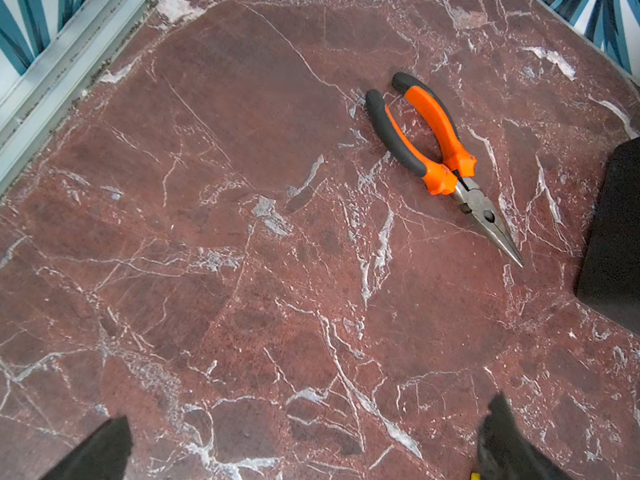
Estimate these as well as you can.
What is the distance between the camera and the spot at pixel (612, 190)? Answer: Its depth is about 30.9 centimetres.
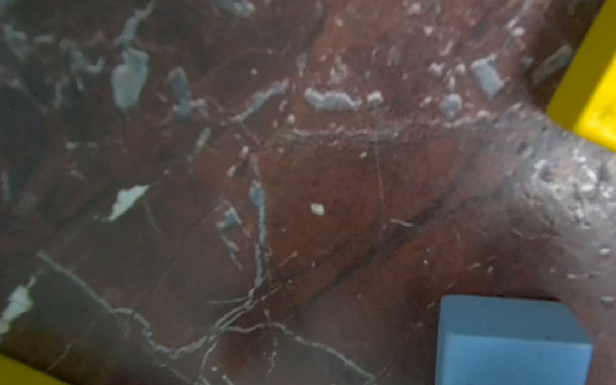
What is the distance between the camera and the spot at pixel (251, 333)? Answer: Its depth is about 10.1 centimetres.
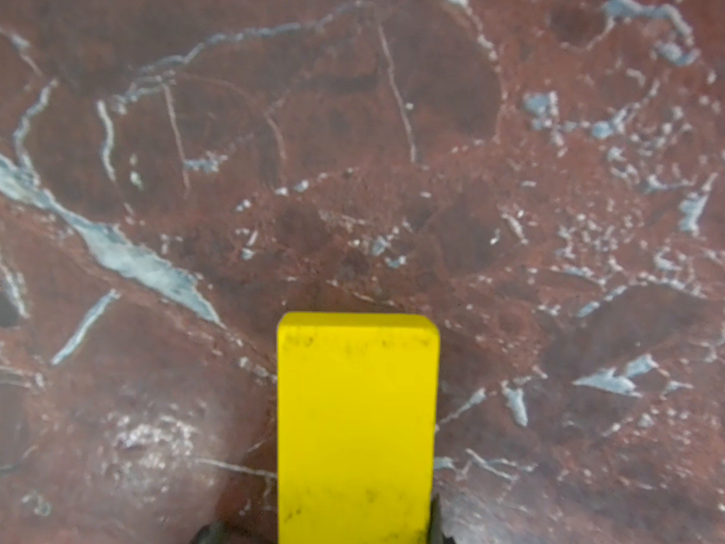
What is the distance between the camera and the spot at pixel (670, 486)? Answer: Its depth is about 9.8 centimetres.
